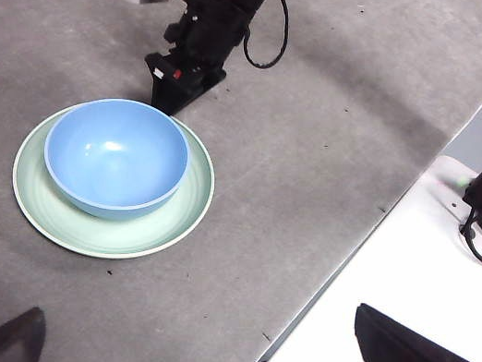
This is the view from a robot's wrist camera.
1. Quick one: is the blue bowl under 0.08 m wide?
no
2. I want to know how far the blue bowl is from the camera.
approx. 0.458 m
